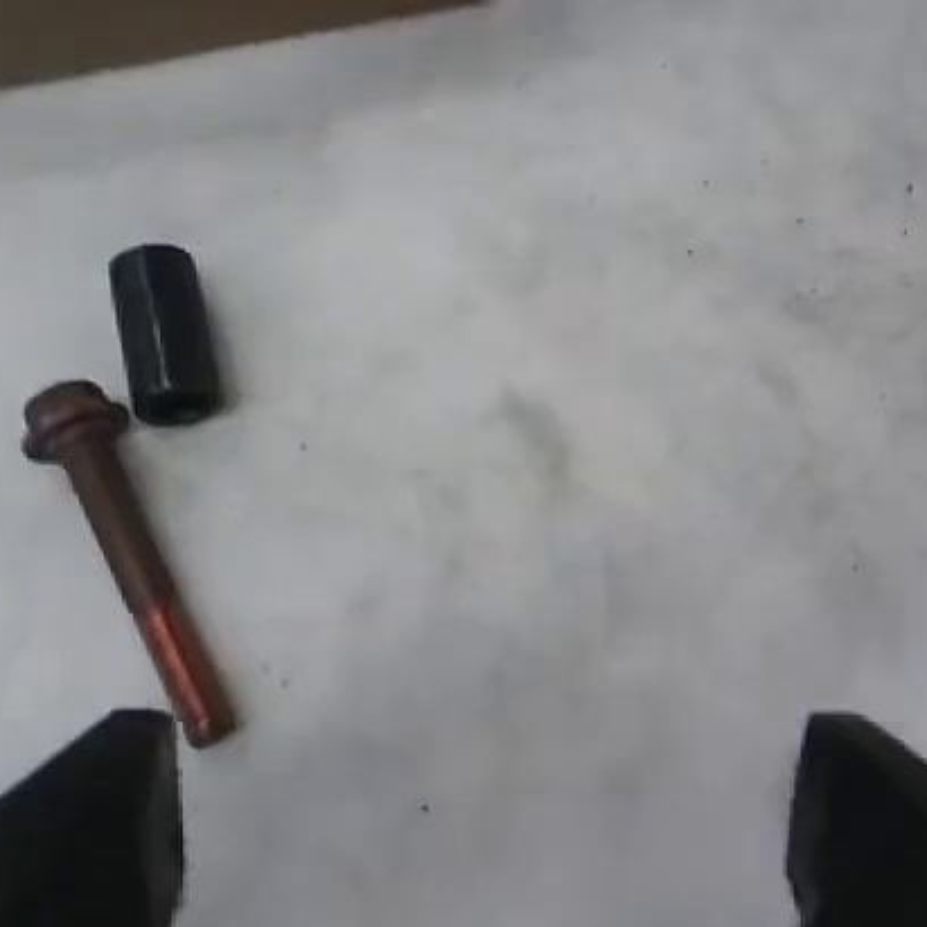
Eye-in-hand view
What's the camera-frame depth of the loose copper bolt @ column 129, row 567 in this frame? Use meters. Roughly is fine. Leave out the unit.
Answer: 0.20
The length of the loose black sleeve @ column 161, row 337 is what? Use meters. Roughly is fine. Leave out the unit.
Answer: 0.04
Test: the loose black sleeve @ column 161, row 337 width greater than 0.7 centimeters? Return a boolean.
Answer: true
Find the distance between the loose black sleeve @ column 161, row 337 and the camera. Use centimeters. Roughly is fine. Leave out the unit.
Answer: 22
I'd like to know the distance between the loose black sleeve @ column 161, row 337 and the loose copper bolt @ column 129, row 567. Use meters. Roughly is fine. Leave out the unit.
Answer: 0.05
